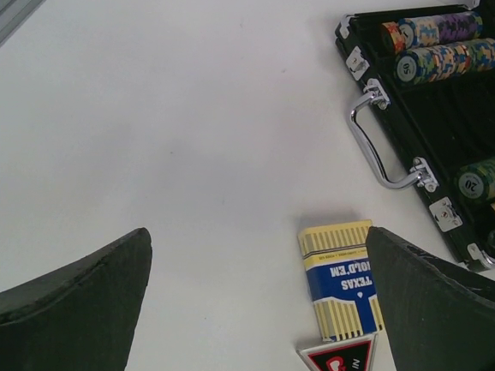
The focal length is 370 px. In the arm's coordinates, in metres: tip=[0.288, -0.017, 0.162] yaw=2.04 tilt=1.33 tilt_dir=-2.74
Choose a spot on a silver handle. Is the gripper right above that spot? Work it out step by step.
Silver handle: pixel (366, 148)
Where the gripper would land: (208, 297)
Gap right in the image ≈ 0.153 m
Gap up in the image ≈ 0.154 m
Image right, in the arm's axes = (cos(yaw), sin(yaw)) = (cos(2.04), sin(2.04)) = (-0.452, 0.892)
Image up, in the arm's axes = (-sin(yaw), cos(yaw)) = (-0.892, -0.452)
Move = gap right · image right + gap up · image up = 0.153 · (-0.452, 0.892) + 0.154 · (-0.892, -0.452) = (-0.207, 0.067) m
New position = tip + move = (0.288, -0.017) + (-0.207, 0.067) = (0.081, 0.050) m
Length of the move = √((-0.207)² + 0.067²) = 0.218 m
Lined up (within 0.02 m)? 0.218 ≥ 0.02, so no
